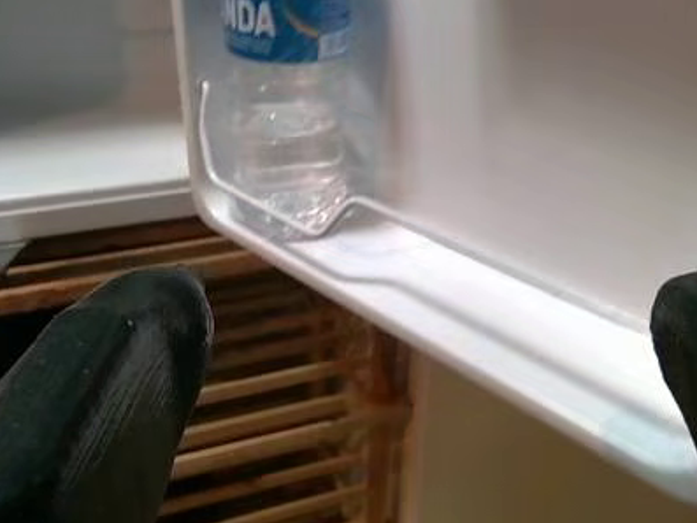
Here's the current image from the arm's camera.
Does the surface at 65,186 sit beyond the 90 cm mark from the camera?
Nope
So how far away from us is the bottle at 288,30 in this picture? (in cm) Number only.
31.2
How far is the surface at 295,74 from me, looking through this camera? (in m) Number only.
0.326
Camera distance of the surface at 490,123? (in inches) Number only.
13.4
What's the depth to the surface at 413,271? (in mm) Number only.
353
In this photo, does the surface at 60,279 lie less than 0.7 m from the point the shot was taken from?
Yep
